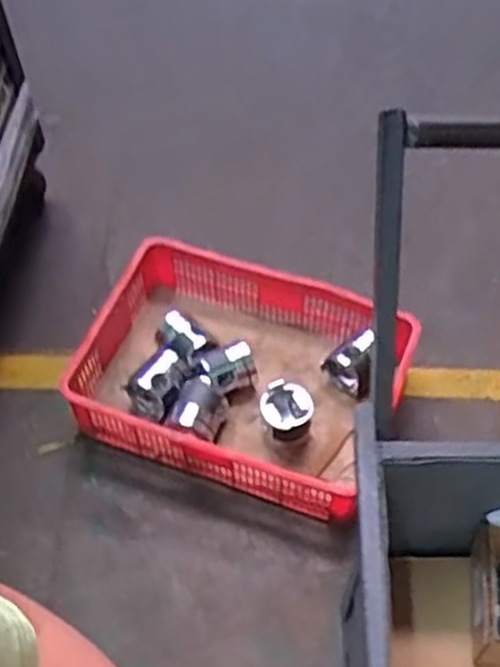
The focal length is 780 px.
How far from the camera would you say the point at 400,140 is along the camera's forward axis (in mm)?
795

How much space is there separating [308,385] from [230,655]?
595 mm

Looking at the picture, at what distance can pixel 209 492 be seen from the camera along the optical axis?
150.5 centimetres

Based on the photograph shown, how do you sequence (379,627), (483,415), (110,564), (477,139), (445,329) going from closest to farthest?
(379,627) < (477,139) < (110,564) < (483,415) < (445,329)

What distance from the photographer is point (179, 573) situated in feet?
4.776

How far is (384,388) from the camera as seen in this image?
32.90 inches

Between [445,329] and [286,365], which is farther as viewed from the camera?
[445,329]

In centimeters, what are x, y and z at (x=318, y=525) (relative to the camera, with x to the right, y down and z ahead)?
(13.2, 36.9, 145.7)

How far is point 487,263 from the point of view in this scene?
192.0 centimetres

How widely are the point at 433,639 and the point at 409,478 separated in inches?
9.20

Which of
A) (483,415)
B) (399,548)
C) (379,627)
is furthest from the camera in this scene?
(483,415)

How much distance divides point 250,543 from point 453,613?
1.909 ft

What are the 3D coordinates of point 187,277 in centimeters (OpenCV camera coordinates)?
(-13.7, -11.9, 178.7)

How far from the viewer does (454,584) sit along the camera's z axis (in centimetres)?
95.5

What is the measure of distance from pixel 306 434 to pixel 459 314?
1.908 feet

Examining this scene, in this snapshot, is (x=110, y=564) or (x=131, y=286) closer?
(x=110, y=564)

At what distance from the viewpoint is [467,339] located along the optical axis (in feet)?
6.237

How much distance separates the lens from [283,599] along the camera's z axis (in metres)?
1.419

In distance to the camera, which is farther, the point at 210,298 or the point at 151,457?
the point at 210,298

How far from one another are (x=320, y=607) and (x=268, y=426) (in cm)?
37.0

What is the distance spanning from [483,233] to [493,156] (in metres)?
0.175

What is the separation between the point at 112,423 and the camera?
1.507m

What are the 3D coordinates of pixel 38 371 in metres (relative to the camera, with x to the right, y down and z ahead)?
(-0.430, 0.084, 1.628)
